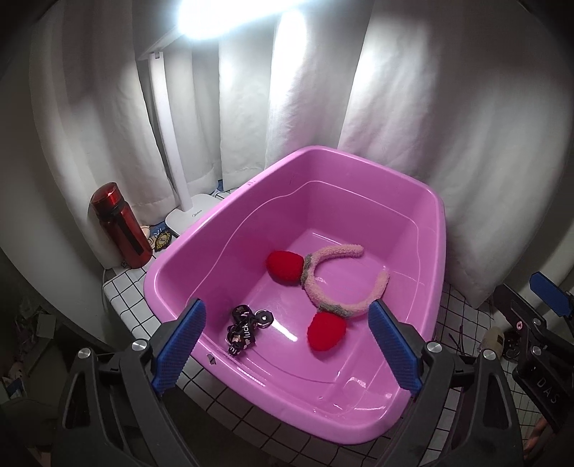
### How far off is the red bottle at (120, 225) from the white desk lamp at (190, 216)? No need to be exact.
18 centimeters

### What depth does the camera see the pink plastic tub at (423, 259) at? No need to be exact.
24 centimeters

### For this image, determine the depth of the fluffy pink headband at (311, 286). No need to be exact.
35 centimeters

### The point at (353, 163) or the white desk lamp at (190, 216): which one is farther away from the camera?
the white desk lamp at (190, 216)

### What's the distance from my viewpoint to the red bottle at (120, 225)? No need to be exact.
32 centimeters

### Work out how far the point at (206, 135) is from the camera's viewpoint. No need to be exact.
49 centimeters

